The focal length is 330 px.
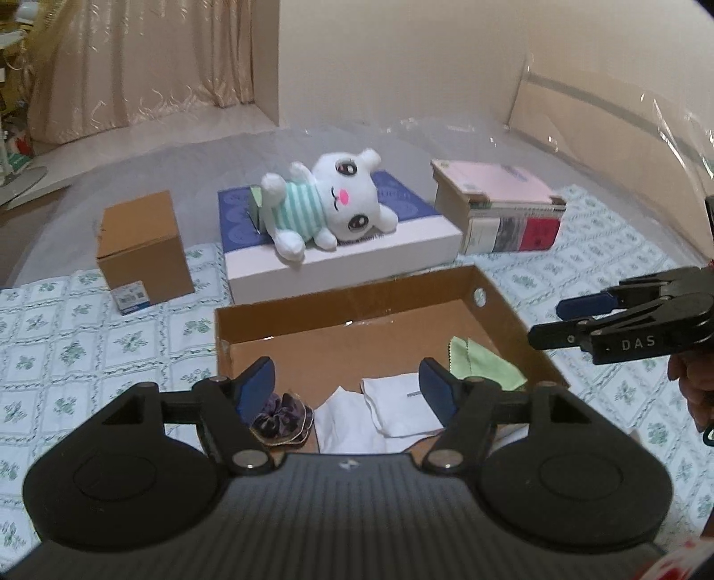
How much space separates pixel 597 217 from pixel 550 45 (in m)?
1.079

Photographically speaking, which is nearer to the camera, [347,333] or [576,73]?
[347,333]

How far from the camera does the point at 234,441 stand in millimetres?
66

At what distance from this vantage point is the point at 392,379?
35.2 centimetres

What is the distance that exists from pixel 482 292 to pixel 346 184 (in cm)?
22.6

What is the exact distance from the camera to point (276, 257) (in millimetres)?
427

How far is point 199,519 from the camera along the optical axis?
0.041 meters

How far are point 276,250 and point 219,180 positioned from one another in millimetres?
411

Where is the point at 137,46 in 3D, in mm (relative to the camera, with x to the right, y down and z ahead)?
(-1092, -1224, 1135)

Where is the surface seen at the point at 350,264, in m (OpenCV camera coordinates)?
(0.004, -0.024, 0.451)

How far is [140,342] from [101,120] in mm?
1722

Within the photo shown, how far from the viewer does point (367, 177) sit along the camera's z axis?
42.9cm

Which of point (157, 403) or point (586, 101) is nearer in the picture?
point (157, 403)

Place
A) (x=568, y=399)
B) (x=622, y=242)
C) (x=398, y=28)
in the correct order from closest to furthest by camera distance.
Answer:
(x=568, y=399) → (x=622, y=242) → (x=398, y=28)

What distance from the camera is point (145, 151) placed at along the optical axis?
0.986 meters

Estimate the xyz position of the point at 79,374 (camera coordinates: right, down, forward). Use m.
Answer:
(-0.343, 0.117, 0.311)

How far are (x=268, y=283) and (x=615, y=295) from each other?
0.381 m

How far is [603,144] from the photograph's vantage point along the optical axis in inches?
40.85

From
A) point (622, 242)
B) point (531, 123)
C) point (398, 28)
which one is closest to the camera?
point (622, 242)

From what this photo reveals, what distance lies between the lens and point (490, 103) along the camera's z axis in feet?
4.546

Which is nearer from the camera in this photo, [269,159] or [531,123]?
[269,159]

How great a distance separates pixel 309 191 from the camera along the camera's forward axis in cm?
40.8

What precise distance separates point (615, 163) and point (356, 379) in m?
1.443
